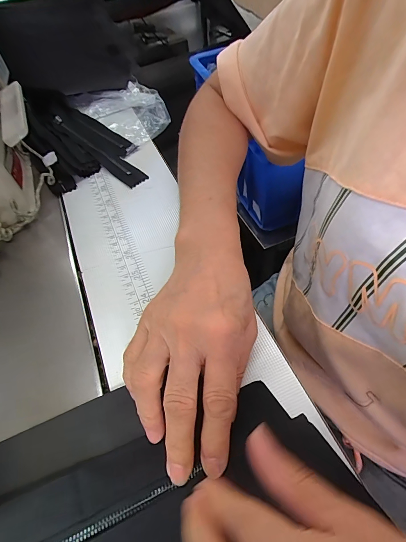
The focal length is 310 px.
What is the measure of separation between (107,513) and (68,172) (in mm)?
314

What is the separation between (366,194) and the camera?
19.0 centimetres

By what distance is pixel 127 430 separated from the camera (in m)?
0.195

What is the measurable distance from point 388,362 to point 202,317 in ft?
0.481

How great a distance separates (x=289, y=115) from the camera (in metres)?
0.265

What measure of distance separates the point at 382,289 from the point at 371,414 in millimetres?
140

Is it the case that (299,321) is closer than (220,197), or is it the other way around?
(220,197)

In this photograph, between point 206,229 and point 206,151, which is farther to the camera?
point 206,151

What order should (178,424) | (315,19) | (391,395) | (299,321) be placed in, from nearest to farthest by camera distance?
(178,424) < (315,19) < (391,395) < (299,321)

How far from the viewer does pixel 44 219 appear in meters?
0.325

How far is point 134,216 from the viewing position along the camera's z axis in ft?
1.014

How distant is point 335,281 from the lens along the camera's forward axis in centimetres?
22.9

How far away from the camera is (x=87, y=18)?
0.470 m

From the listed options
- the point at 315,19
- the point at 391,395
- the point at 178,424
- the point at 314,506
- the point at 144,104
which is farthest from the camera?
the point at 144,104

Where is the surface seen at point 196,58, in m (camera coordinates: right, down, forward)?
(-0.013, -0.433, 0.630)

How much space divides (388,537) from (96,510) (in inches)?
5.60

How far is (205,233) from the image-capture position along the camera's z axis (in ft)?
0.754

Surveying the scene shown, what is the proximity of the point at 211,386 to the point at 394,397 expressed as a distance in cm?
16.2

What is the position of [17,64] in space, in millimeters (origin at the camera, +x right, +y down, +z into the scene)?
(-287, -318, 475)

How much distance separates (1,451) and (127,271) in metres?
0.149

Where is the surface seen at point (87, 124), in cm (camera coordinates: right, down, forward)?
(-15.4, -19.5, 41.0)

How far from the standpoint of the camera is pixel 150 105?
409 millimetres

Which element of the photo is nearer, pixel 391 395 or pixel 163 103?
pixel 391 395
